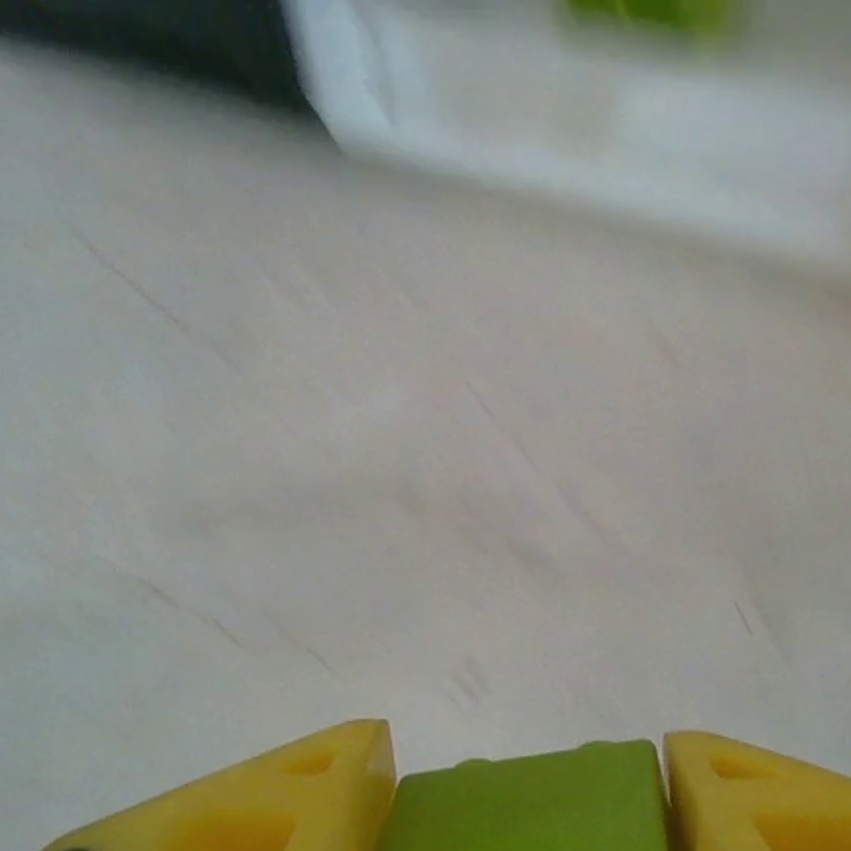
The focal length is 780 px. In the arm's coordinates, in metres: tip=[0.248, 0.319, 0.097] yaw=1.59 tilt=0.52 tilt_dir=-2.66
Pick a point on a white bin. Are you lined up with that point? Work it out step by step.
White bin: pixel (645, 138)
Spot straight below the gripper: (529, 767)
Offset right in the picture ≈ 0.011 m
Offset up in the picture ≈ 0.093 m
Picture right, in the arm's axes = (cos(yaw), sin(yaw)) = (cos(1.59), sin(1.59)) = (-0.019, 1.000)
Picture up, in the arm's axes = (-sin(yaw), cos(yaw)) = (-1.000, -0.019)
Move = offset right × picture right + offset up × picture up = 0.011 × (-0.019, 1.000) + 0.093 × (-1.000, -0.019) = (-0.093, 0.009) m
Target = tip + move = (0.248, 0.319) + (-0.093, 0.009) = (0.155, 0.328) m
Length of the move = √((-0.093)² + 0.009²) = 0.093 m
Lined up (within 0.02 m)? 0.093 ≥ 0.02, so no
